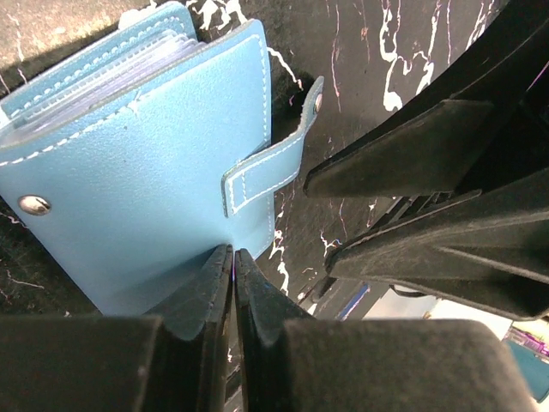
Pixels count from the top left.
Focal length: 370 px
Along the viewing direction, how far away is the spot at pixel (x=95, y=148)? The spot at pixel (x=95, y=148) is at a depth of 8.1 centimeters.
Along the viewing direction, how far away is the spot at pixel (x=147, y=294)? The spot at pixel (x=147, y=294) is at a depth of 12.4 centimeters.
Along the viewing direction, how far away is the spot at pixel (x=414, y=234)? The spot at pixel (x=414, y=234) is at a depth of 12.5 centimeters.
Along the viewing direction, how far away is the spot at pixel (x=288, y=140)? The spot at pixel (x=288, y=140) is at a depth of 13.5 centimeters.
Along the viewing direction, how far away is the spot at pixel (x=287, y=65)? The spot at pixel (x=287, y=65) is at a depth of 15.5 centimeters.
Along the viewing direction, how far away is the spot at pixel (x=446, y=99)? The spot at pixel (x=446, y=99) is at a depth of 14.7 centimeters.
